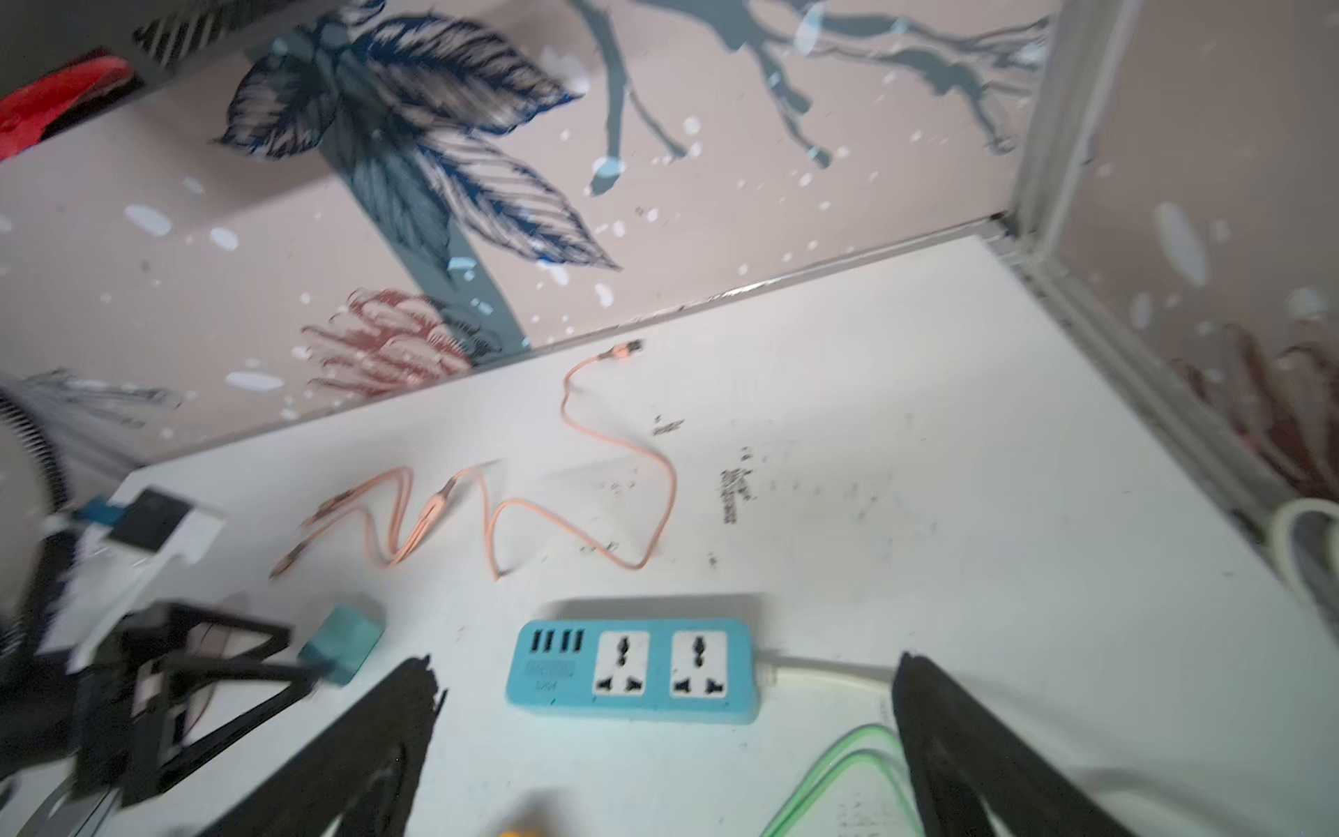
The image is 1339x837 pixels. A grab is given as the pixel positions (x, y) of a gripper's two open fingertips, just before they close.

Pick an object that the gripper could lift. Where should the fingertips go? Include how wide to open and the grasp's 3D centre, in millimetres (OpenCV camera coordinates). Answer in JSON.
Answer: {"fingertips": [[648, 743], [658, 614]], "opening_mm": 71, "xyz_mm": [-8, 158, 306]}

